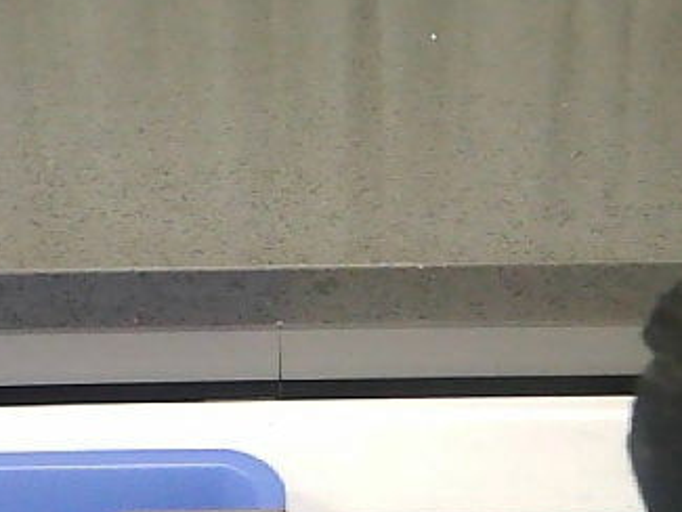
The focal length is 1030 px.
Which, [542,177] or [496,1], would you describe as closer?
[542,177]

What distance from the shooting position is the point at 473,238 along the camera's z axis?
0.632 meters

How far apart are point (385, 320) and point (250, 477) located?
13.3 centimetres

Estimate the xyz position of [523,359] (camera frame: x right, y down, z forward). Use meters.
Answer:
(0.110, 0.062, 0.643)

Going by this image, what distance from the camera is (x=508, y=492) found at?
1.893 feet

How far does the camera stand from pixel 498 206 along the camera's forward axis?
670 mm

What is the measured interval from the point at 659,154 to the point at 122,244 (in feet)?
1.261

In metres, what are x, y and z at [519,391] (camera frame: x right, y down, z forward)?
(0.110, 0.083, 0.657)

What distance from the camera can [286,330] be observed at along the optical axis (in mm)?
618

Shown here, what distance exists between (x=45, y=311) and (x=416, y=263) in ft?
0.716

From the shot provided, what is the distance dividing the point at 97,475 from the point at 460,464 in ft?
0.661

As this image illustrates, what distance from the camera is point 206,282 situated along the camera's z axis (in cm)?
59.3

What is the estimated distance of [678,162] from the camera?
2.388 ft

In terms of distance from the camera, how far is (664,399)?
100 mm

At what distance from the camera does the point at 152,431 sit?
0.613 meters

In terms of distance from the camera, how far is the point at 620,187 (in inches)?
27.37

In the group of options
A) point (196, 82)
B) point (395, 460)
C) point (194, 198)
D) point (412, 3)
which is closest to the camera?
point (395, 460)

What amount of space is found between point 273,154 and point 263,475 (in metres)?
0.275

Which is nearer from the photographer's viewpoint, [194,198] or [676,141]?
[194,198]

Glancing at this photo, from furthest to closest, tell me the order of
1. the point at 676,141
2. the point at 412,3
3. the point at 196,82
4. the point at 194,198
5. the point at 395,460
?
the point at 412,3 → the point at 196,82 → the point at 676,141 → the point at 194,198 → the point at 395,460

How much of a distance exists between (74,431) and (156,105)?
12.10 inches

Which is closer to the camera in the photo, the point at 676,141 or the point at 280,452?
the point at 280,452

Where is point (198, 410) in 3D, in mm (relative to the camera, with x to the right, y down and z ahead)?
(-87, 93, 631)
